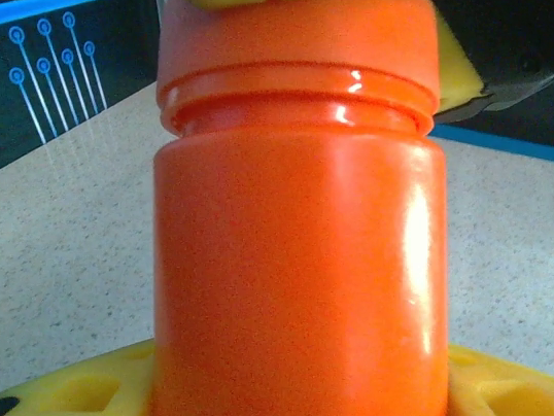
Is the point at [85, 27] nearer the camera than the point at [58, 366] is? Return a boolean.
False

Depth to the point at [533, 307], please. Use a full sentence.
The depth of the point at [533, 307] is 12.5in.

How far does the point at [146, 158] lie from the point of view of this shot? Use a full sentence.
The camera is separated from the point at [146, 158] by 19.3in.

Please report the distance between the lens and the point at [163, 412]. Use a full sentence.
The point at [163, 412] sits 2.4in from the camera.

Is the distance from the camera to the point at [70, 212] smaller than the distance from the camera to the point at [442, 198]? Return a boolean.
False

